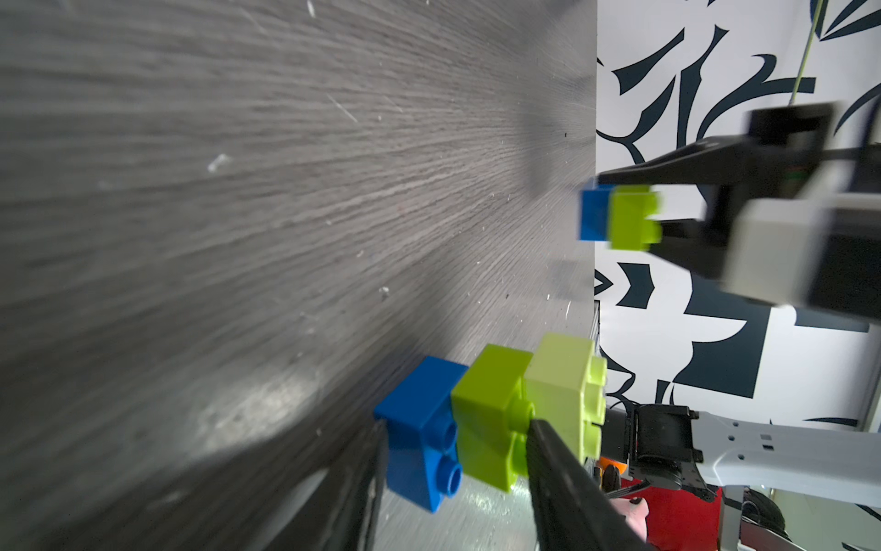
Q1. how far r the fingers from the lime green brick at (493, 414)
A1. Approximately 0.8 in.

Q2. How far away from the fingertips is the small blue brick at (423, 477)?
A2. Approximately 0.5 in.

